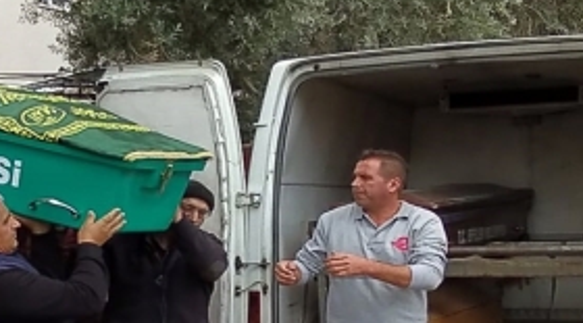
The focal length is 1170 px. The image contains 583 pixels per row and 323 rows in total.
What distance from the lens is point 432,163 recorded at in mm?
8072

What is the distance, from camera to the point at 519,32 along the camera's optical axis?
46.2 feet

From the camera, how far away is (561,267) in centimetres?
561

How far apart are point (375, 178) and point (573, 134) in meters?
3.49

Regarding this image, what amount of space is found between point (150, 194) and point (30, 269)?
677 mm

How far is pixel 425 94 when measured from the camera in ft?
24.1

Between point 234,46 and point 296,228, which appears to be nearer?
point 296,228

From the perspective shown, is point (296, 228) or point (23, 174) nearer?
point (23, 174)

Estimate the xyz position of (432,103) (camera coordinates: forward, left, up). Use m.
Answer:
(7.68, -0.90, 0.37)

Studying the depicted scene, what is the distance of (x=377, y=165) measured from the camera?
4.81m

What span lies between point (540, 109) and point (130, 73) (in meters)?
3.06

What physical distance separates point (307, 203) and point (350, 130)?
2.45 ft

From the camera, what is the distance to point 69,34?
825cm

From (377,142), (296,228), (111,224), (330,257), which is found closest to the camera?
(111,224)

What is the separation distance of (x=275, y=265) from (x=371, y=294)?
570 mm

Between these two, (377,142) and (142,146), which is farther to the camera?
(377,142)

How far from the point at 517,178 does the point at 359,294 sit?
349 cm

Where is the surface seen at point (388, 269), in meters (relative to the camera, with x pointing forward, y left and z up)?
(4.52, -0.37, -0.42)

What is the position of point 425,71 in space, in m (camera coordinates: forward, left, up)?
(5.96, -0.66, 0.44)

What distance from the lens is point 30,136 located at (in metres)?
3.84

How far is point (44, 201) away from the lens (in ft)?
12.7

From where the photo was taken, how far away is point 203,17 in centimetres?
740

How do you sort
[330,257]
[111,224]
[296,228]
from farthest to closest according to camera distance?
[296,228] → [330,257] → [111,224]
